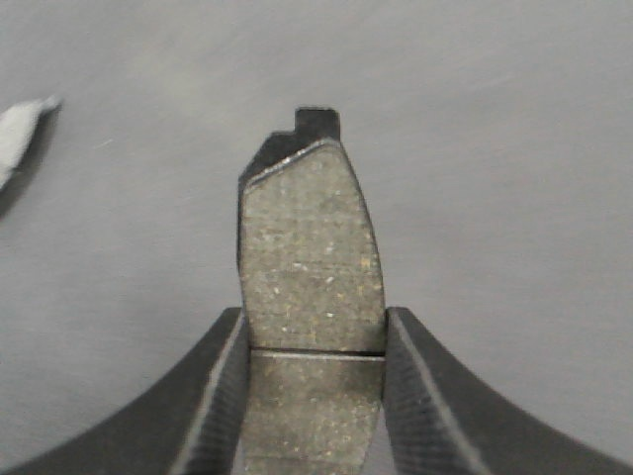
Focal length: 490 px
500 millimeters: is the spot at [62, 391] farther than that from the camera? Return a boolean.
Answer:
false
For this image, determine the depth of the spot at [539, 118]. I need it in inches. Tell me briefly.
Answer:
Measured from the camera, the spot at [539, 118] is 9.7 inches away.
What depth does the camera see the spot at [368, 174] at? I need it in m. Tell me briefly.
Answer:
The z-distance from the camera to the spot at [368, 174] is 0.258 meters.
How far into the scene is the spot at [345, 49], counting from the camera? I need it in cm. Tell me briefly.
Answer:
The spot at [345, 49] lies at roughly 28.4 centimeters from the camera.
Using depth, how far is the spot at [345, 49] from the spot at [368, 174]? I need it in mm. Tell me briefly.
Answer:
The 3D distance between the spot at [345, 49] and the spot at [368, 174] comes to 80 millimeters.
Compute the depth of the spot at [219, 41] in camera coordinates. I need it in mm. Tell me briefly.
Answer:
In this image, the depth of the spot at [219, 41] is roughly 306 millimeters.
